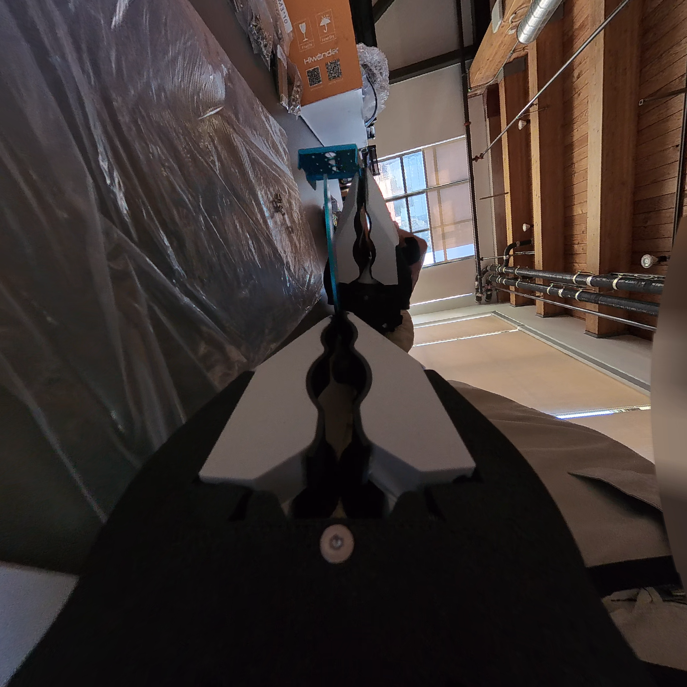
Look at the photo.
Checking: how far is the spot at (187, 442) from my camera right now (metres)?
0.072
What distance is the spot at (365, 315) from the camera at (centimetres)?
31.6
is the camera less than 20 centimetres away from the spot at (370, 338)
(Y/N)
Y
